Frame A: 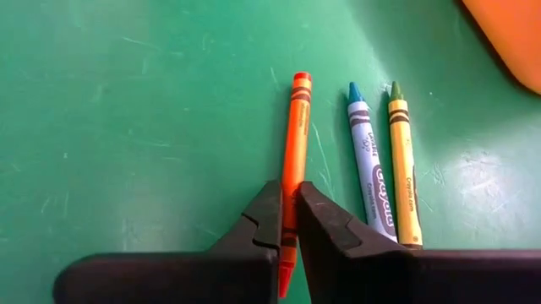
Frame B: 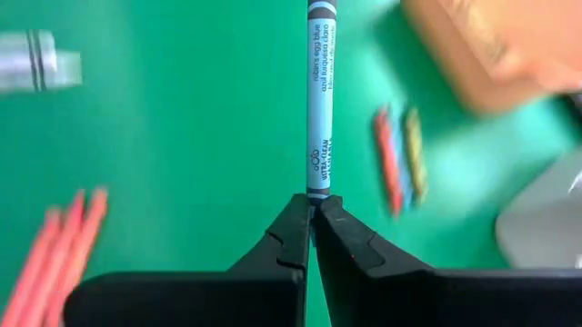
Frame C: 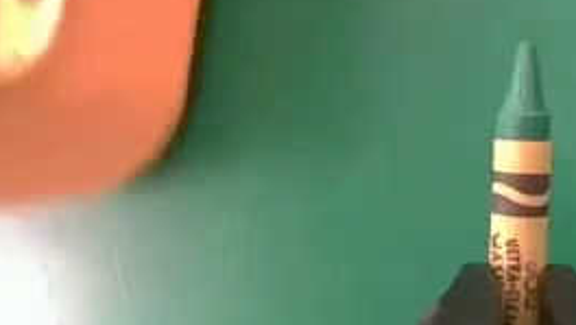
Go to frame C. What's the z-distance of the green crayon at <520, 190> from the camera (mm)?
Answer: 94 millimeters
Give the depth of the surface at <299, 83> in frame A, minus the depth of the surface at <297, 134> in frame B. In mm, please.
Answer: -135 millimeters
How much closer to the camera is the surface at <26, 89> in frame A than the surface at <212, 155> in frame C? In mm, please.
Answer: 89 millimeters
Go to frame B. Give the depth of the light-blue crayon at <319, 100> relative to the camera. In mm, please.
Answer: 96 millimeters
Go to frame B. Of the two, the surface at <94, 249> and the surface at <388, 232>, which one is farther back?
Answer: the surface at <388, 232>
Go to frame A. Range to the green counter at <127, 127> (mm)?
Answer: 91 millimeters
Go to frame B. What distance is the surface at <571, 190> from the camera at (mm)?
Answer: 220 millimeters
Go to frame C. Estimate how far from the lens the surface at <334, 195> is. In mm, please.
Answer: 160 millimeters
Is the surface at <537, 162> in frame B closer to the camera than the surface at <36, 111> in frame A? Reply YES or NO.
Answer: NO
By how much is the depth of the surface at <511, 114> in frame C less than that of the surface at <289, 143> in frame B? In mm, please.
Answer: 139 millimeters
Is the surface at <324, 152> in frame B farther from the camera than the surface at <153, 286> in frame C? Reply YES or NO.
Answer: NO
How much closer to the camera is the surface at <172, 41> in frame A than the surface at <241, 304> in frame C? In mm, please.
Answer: 67 millimeters
